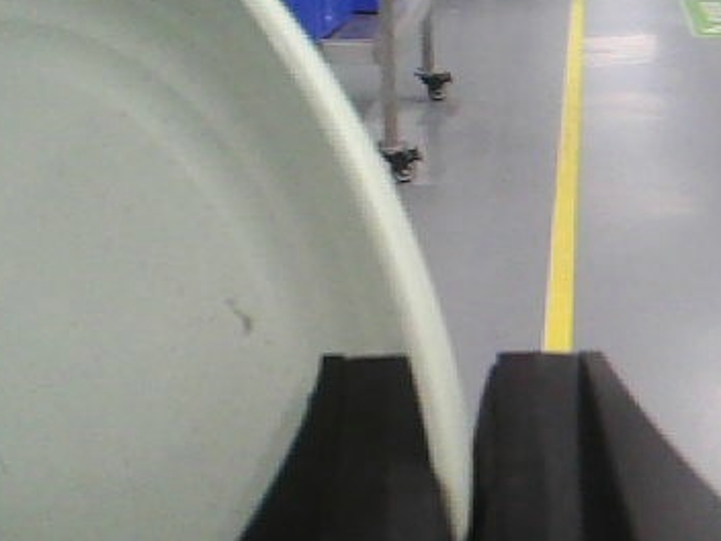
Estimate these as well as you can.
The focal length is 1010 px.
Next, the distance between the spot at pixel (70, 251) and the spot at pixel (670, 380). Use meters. The distance is about 1.804 m.
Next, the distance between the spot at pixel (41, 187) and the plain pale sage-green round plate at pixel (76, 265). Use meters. The distance is about 0.014 m.
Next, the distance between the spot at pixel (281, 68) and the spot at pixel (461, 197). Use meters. The distance is about 2.484 m.
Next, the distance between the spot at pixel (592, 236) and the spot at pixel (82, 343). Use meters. The distance is about 2.271 m.
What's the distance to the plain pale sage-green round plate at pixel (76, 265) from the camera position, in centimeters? I'd say 16.2 cm.
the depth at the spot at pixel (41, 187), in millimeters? Roughly 165 mm from the viewpoint.
